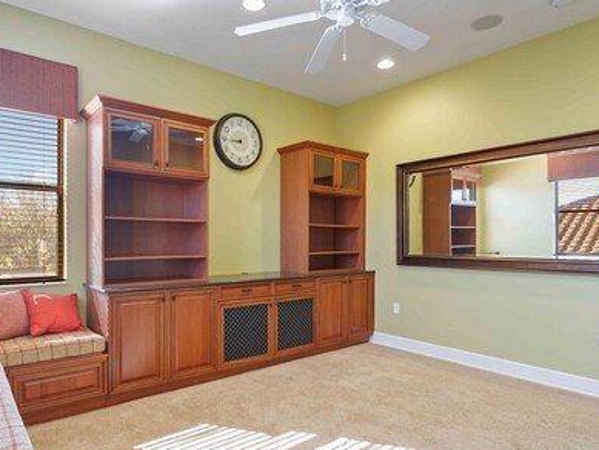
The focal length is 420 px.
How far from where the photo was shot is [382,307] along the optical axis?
5.01 meters

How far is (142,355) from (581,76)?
4236 mm

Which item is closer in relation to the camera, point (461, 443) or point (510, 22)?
point (461, 443)

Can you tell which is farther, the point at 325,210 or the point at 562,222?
the point at 325,210

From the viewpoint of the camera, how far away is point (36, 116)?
10.7 feet

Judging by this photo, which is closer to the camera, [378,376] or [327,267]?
[378,376]

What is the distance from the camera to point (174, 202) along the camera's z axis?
13.2 feet

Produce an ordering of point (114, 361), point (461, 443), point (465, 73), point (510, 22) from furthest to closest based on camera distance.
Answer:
point (465, 73), point (510, 22), point (114, 361), point (461, 443)

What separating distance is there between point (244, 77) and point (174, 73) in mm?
855

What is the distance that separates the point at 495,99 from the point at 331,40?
217 centimetres

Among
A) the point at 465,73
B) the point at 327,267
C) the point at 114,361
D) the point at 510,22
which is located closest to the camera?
the point at 114,361

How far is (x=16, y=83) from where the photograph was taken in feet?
10.1

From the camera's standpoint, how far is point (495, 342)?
4058mm

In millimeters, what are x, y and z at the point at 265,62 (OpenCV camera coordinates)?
(-357, -1653, 4280)

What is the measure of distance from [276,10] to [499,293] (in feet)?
10.6

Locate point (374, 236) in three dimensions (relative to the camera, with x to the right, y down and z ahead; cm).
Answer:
(90, 15, 514)

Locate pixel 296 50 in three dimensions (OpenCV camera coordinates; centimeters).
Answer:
(-4, -165, 399)

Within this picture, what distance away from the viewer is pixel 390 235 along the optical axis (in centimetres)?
498

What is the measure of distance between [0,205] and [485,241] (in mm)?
4279

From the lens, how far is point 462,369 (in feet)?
13.3

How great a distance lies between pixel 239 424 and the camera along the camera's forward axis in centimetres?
277

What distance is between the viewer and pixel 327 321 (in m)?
4.57

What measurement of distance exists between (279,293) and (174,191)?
1441 millimetres
